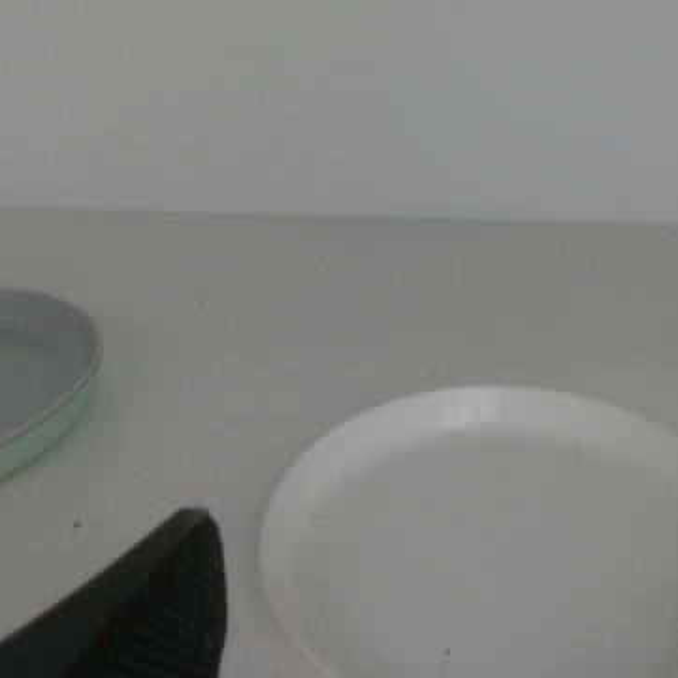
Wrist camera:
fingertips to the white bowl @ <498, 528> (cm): 23
